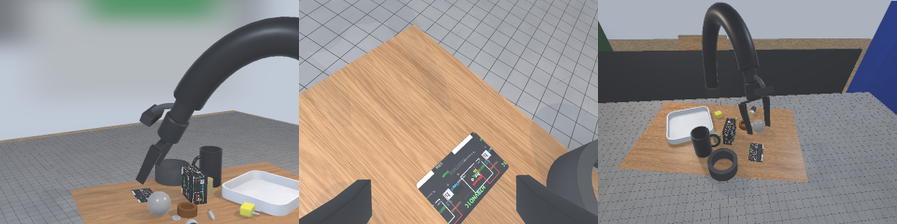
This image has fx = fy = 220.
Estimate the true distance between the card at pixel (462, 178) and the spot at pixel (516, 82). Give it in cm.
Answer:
Approx. 15.0 centimetres
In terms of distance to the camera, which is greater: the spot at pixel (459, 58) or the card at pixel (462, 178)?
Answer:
The spot at pixel (459, 58)
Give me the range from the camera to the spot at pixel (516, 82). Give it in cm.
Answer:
Approx. 29.6 centimetres
